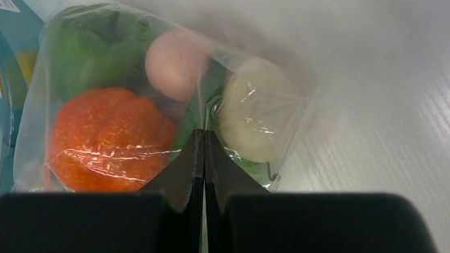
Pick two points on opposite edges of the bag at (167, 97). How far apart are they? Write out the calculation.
True size ≈ 20.0 cm
Edge pixels: (27, 97), (311, 97)
Size in pixels = 311 - 27 = 284 px
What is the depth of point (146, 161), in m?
0.157
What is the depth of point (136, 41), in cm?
19.4
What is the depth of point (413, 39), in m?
0.160
